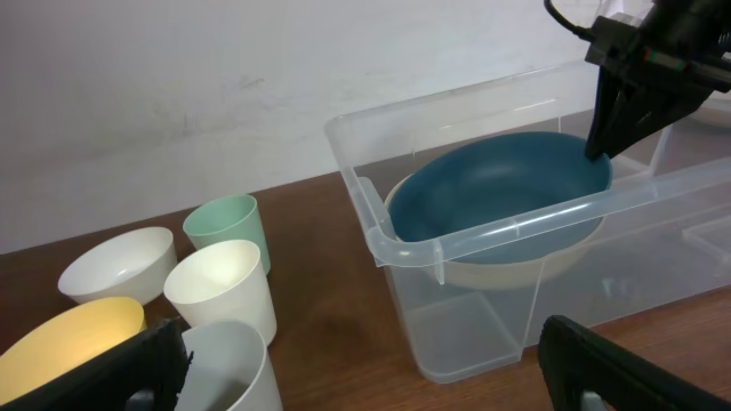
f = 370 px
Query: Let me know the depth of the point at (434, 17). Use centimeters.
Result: 55.5 cm
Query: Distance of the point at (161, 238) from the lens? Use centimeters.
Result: 44.5 cm
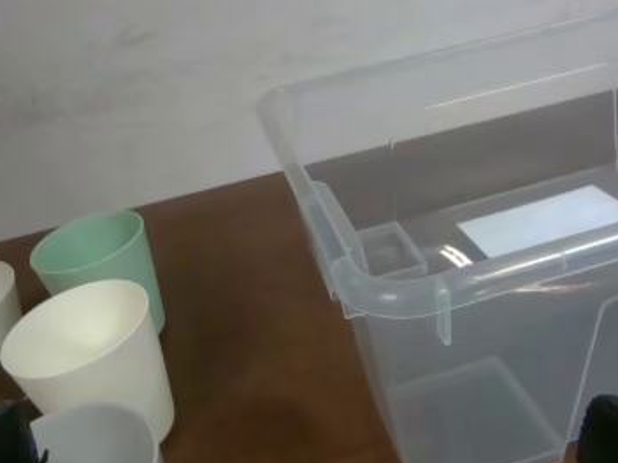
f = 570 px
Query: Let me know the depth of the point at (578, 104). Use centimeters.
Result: 45.9 cm
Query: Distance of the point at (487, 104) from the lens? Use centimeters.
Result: 44.2 cm
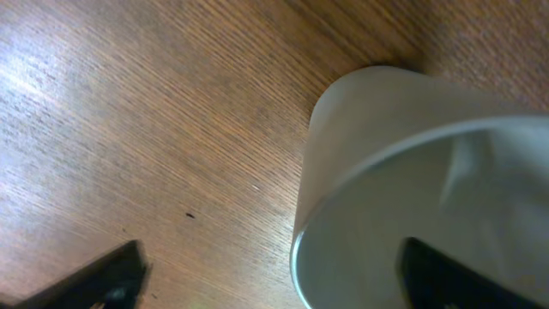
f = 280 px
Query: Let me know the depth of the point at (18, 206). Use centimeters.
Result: 17.7 cm
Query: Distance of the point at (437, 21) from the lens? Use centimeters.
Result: 11.4 cm
